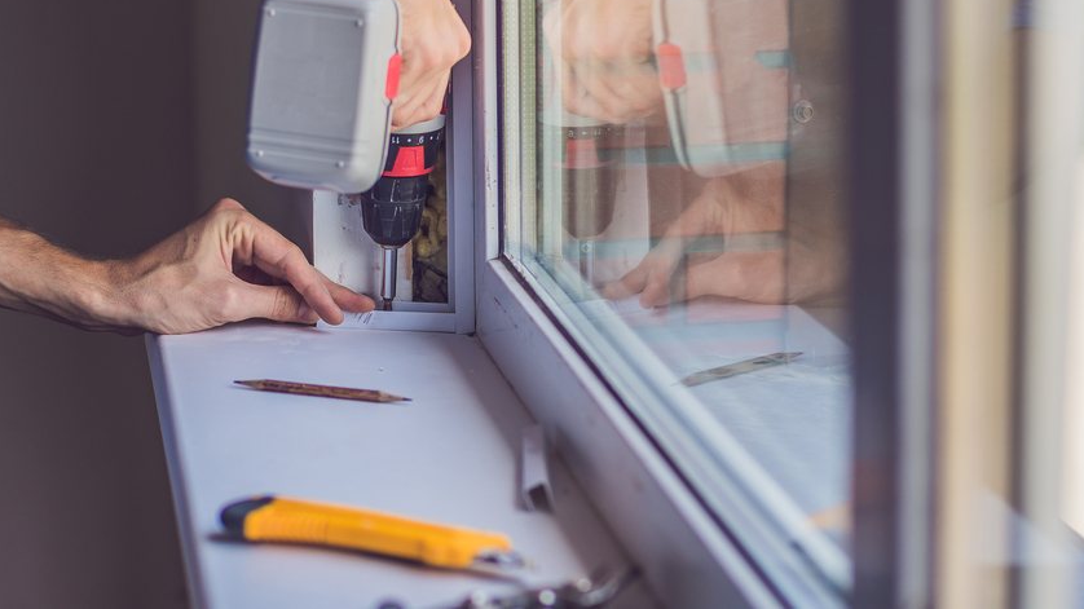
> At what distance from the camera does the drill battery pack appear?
40.9 inches.
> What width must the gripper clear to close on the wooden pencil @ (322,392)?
0.3 inches.
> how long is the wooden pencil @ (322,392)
4.3 inches.
